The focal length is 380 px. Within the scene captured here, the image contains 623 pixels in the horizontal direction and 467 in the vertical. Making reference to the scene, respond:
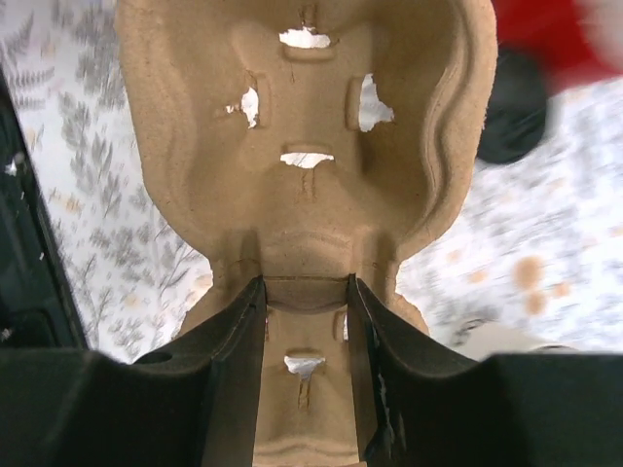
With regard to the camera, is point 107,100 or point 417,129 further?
point 107,100

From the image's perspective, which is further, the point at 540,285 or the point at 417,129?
the point at 540,285

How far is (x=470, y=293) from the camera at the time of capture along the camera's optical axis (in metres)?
0.429

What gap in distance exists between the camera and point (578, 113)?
1.406 ft

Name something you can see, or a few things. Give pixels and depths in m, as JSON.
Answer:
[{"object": "brown moulded-pulp cup carrier", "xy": [307, 146], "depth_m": 0.154}]

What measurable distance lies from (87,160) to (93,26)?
0.110 metres

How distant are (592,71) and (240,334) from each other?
321mm

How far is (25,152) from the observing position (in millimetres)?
319

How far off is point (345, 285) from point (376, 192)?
0.037 m

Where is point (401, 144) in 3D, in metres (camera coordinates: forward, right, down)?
(0.130, 0.030, -0.032)

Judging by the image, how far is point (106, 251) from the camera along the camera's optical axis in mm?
340

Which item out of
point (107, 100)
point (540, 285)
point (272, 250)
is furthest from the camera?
point (540, 285)

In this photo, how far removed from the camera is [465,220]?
415mm

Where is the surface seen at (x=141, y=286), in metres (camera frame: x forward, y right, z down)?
(0.350, -0.157, 0.045)

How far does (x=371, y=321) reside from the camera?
0.099m

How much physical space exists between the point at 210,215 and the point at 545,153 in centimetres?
42.7

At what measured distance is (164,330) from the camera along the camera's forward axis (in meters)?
0.360

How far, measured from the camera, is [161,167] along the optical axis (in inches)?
4.60
